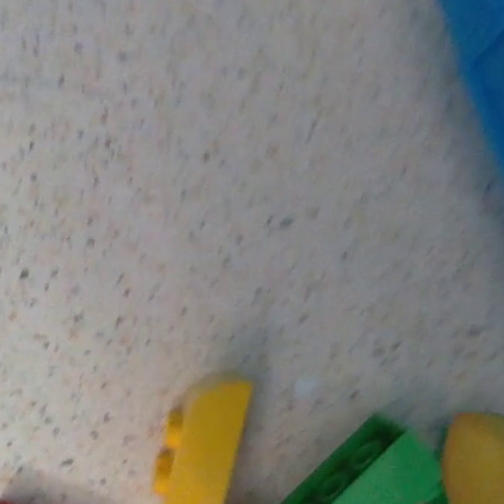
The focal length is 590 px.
Question: To move the green lego at pixel (351, 500) farther from the middle of the picture, which way would it have to go, left or right?
Answer: right

Question: A vertical partition drawn in the image halfway between the yellow lego at pixel (200, 467) and the green lego at pixel (351, 500) splits the picture in two. Which part holds the yellow lego at pixel (200, 467): right or left?
Answer: left

